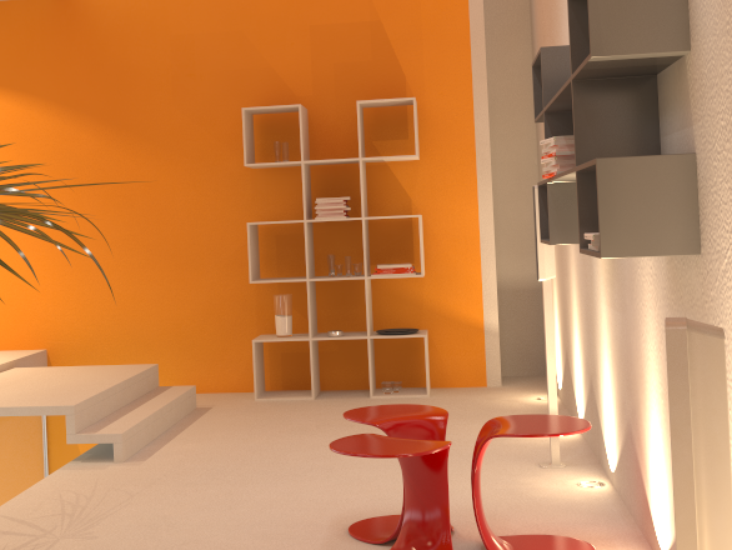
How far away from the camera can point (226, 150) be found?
7.90 metres

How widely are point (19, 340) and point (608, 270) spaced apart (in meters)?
4.96

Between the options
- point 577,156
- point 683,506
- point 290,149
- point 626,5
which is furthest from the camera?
point 290,149

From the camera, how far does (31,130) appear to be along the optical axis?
8.00 metres

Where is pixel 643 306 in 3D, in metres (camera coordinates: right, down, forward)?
(0.94, 0.11, 3.87)

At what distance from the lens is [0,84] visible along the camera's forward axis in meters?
8.01

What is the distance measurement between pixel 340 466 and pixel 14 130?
409 cm

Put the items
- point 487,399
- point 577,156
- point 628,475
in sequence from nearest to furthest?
1. point 577,156
2. point 628,475
3. point 487,399

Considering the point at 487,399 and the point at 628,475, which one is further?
the point at 487,399

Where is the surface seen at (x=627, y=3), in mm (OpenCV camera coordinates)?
(684, -712, 2917)

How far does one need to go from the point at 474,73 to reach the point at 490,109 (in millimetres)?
559

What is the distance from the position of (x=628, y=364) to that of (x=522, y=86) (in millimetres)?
4300

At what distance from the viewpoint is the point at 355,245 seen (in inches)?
310

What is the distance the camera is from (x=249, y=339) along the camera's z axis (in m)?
7.96

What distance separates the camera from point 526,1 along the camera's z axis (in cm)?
818

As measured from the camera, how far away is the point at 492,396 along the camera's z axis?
24.3 feet

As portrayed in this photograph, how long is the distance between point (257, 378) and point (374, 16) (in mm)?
2660

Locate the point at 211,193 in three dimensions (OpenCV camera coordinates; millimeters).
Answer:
(-1113, -590, 7923)

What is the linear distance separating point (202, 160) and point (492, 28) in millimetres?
2361

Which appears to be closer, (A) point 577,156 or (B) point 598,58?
(B) point 598,58

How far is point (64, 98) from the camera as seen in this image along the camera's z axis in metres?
7.97

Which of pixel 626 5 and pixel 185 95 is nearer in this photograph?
pixel 626 5

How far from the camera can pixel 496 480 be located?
16.6 feet
